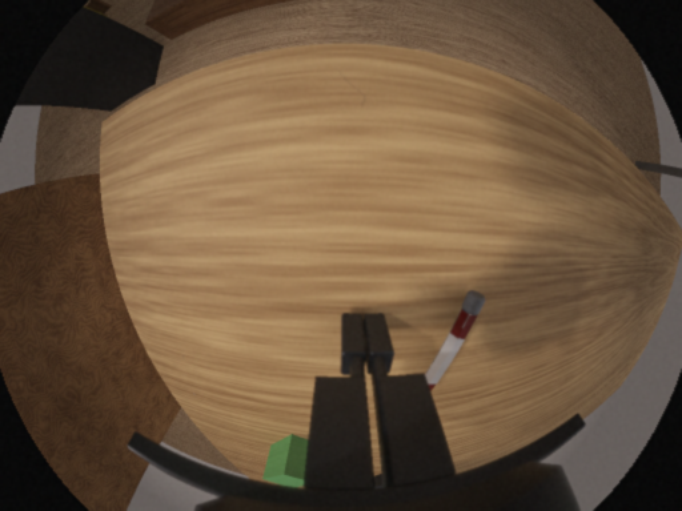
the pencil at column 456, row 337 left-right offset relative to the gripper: Right: 1.8 in.
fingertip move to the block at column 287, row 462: Left: 2.0 in / down: 4.9 in / back: 1.1 in.
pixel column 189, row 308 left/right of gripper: Left.
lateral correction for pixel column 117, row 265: Left: 6.2 in.
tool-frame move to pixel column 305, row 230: Left: 0.9 in / up: 1.6 in / forward: 0.2 in.
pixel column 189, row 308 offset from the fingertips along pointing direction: 0.2 in.
